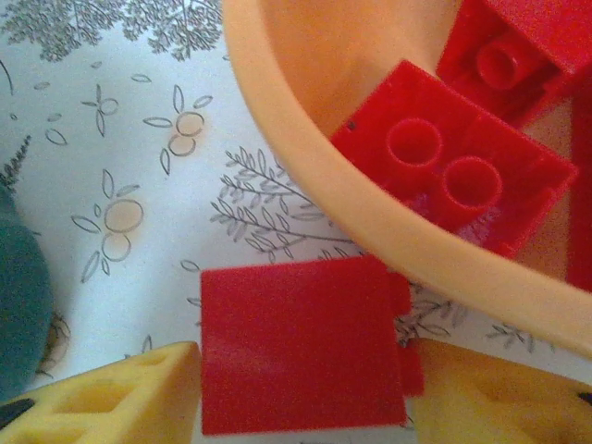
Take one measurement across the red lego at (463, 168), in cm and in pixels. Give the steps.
Actual size ≈ 4.6 cm
Endpoints: (362, 105), (543, 218)
Size in the image = √((543 − 362)² + (218 − 105)²) = 213 px
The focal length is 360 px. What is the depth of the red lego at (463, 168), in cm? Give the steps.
Depth = focal length × actual size ÷ size in the image = 360 × 4.6 ÷ 213 = 7.8 cm
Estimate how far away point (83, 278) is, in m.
0.110
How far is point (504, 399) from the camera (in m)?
0.072
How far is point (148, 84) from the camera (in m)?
0.127
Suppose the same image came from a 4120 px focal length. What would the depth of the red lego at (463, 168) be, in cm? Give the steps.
Depth = focal length × actual size ÷ size in the image = 4120 × 4.6 ÷ 213 = 89.0 cm
